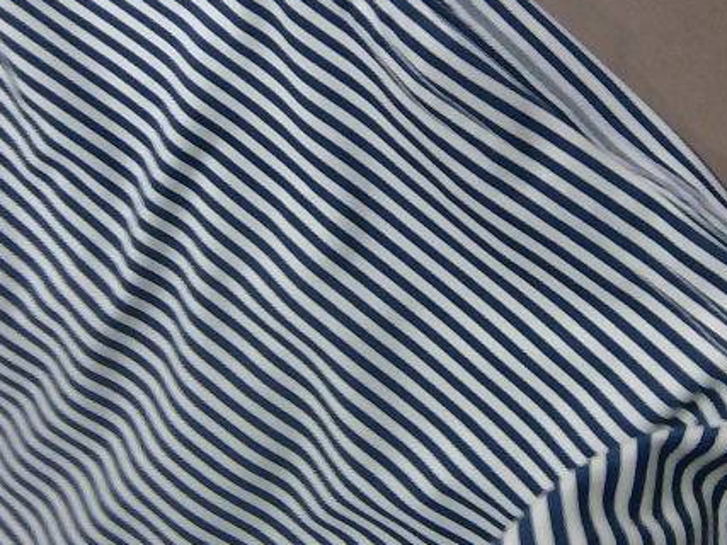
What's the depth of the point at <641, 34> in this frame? ~20.9 cm
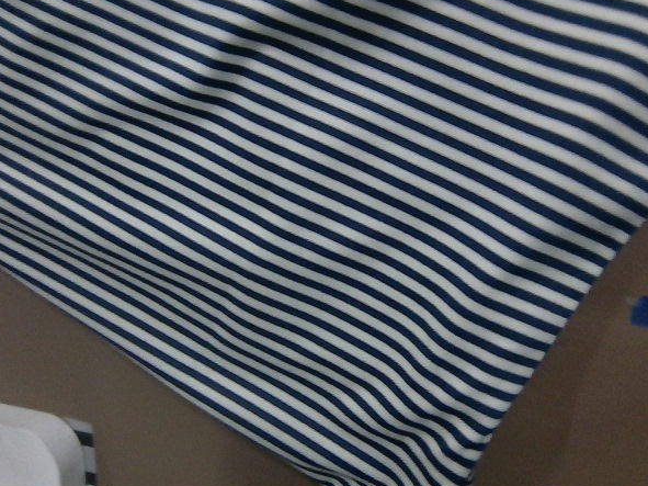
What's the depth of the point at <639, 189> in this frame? ~15.3 cm
